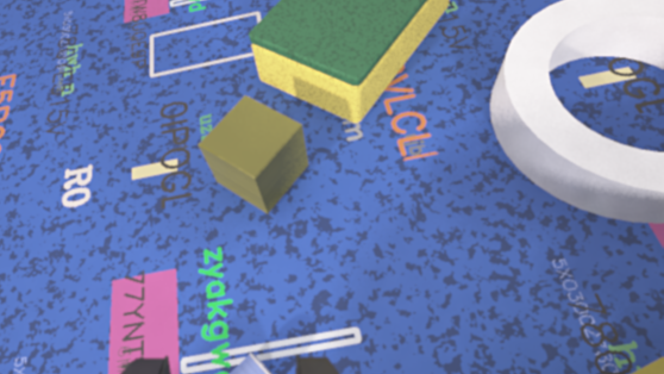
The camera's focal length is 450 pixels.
Horizontally, the sponge at pixel (x=354, y=19) is offset from the gripper to the right.
The side of the gripper that the roll of tape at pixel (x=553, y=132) is on is the right.
In the plane perpendicular to the gripper's axis, the tool must move to align with the cube at pixel (x=256, y=153) by 0.2 inches to the right and 0.8 inches up.
